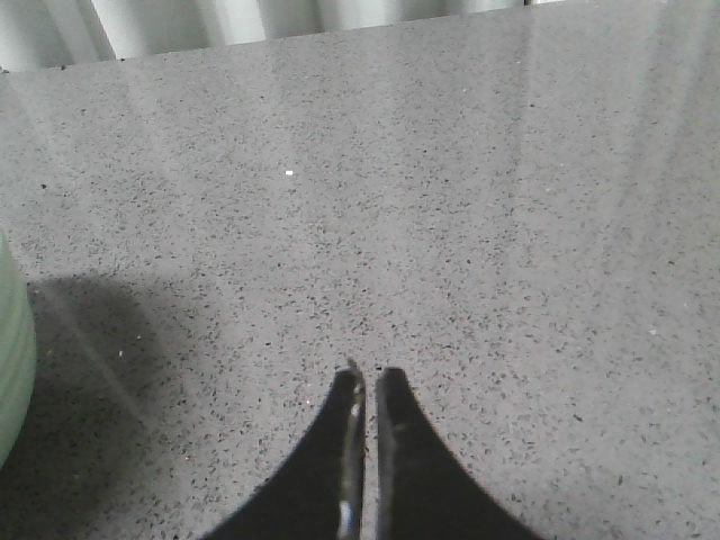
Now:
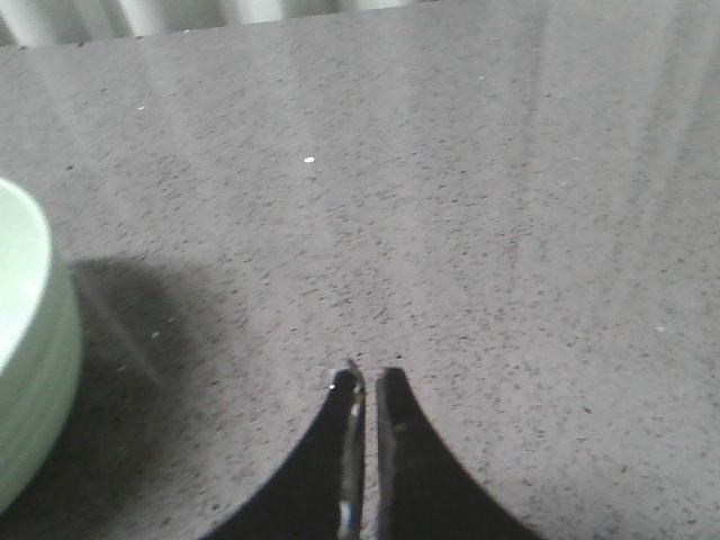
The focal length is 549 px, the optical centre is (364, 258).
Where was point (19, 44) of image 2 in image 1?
[2, 69]
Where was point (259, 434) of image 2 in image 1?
[226, 456]
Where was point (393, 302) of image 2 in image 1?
[373, 312]
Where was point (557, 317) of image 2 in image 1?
[545, 323]
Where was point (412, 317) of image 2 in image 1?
[393, 327]
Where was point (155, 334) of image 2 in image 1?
[121, 353]
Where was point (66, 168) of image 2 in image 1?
[40, 186]
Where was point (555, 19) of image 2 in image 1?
[536, 34]
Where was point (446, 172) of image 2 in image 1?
[428, 181]
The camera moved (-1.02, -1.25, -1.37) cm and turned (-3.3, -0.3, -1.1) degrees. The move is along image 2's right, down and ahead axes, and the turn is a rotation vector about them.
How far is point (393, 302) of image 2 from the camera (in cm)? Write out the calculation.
In image 1: (373, 312)
Lens distortion: small
Corrected for the turn = (373, 312) rotated by (3.3, 0.3, 1.1) degrees = (375, 280)
Disparity in y = 280 − 302 = -22 px
Pixels from centre = 280 − 258 = 22 px
Depth = (focal length × move down − pixels from centre × move ahead) / disparity = (549 × (-1.25) − 22 × (-1.37)) / (-22) = (-686.25 − (-30.14)) / (-22) = -656.11 / (-22) = 29.8 cm
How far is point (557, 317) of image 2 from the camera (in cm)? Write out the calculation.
In image 1: (545, 323)
Lens distortion: small
Corrected for the turn = (545, 323) rotated by (3.3, 0.3, 1.1) degrees = (546, 295)
Disparity in y = 295 − 317 = -22 px
Pixels from centre = 295 − 258 = 37 px
Depth = (focal length × move down − pixels from centre × move ahead) / disparity = (549 × (-1.25) − 37 × (-1.37)) / (-22) = (-686.25 − (-50.69)) / (-22) = -635.56 / (-22) = 28.9 cm
